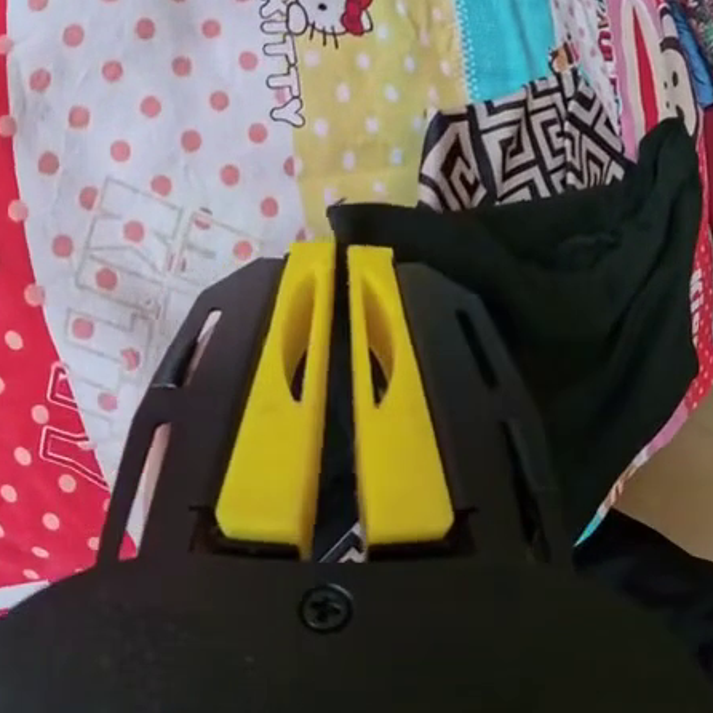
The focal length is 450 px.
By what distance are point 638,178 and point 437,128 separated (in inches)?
8.88

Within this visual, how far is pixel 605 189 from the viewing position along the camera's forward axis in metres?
0.266

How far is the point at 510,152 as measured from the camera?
0.224 m

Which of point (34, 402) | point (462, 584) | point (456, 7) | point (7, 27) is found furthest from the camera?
point (456, 7)

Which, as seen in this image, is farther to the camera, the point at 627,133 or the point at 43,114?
the point at 627,133

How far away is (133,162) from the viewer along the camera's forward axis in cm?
13.8

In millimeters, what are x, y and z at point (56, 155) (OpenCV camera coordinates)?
(-104, -64, 123)

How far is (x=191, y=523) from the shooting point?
66mm

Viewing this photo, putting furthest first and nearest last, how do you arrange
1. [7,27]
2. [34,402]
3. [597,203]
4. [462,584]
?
1. [597,203]
2. [34,402]
3. [7,27]
4. [462,584]

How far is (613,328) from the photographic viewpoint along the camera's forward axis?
28.8 cm

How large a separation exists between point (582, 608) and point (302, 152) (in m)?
0.172

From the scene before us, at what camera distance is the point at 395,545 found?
0.224 feet

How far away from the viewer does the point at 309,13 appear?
0.494 feet

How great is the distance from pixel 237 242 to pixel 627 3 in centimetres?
42.3

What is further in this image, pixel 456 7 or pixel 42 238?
pixel 456 7

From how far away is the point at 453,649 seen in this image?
0.167 feet

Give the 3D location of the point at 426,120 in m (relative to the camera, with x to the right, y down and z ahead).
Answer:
(0.035, -0.112, 0.196)

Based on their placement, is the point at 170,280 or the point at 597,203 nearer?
the point at 170,280

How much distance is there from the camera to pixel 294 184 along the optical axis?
0.171 metres

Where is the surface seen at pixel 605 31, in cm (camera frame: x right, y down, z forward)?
(21.8, -26.2, 28.0)

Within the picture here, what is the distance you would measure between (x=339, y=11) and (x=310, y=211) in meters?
0.092

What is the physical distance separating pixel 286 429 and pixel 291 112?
0.450 feet

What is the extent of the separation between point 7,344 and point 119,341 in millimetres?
43
